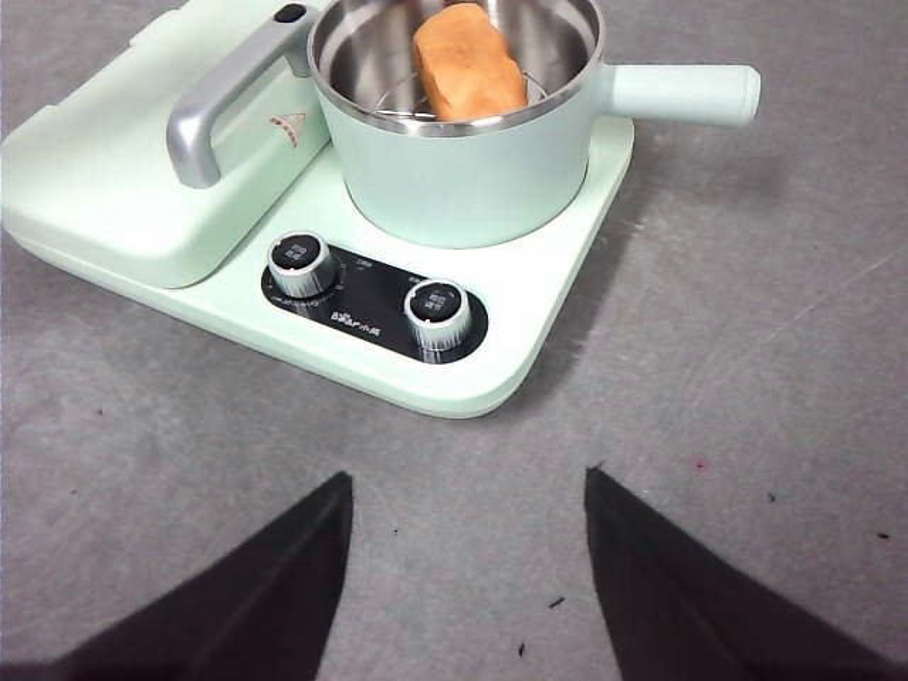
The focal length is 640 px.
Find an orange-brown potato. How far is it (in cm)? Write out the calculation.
Location: (468, 61)
Endpoints: (423, 79), (508, 49)
Apparent size = sqrt((508 - 423)^2 + (79 - 49)^2) = 90 px
Real size ≈ 4.8 cm
Distance from the camera = focal length * real size / apparent size = 640 * 4.8 / 90 = 34.1 cm
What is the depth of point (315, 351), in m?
0.34
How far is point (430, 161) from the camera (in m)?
0.31
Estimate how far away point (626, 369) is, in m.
0.38
